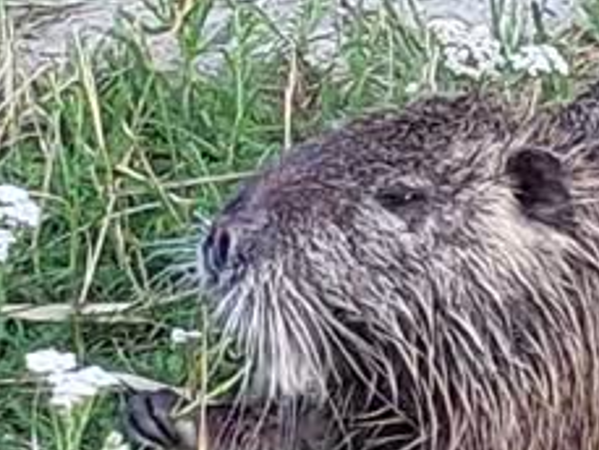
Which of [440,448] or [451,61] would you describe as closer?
[440,448]

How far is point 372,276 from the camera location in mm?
3208

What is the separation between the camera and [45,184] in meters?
3.77

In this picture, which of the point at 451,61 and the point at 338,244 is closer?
the point at 338,244

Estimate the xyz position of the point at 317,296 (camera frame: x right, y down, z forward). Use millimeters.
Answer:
(19, 74, 3187)

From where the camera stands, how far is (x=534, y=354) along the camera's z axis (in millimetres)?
3255

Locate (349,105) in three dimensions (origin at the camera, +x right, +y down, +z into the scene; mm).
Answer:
(64, -153, 3985)

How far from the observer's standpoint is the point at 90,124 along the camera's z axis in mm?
3851

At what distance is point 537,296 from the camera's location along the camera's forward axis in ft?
10.7

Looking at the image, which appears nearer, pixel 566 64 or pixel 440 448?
pixel 440 448

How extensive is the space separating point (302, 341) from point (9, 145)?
0.79 m

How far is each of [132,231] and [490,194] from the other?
68cm

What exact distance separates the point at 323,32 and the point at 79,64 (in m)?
0.51

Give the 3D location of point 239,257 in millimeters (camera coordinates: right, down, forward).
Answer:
(-61, 33, 3170)

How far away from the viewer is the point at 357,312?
3.21 meters

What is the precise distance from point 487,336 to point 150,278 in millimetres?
611

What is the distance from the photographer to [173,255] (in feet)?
12.1

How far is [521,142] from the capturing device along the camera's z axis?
10.8ft

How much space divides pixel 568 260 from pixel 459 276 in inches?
5.1

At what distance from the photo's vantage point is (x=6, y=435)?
134 inches

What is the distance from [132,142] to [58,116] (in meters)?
0.10
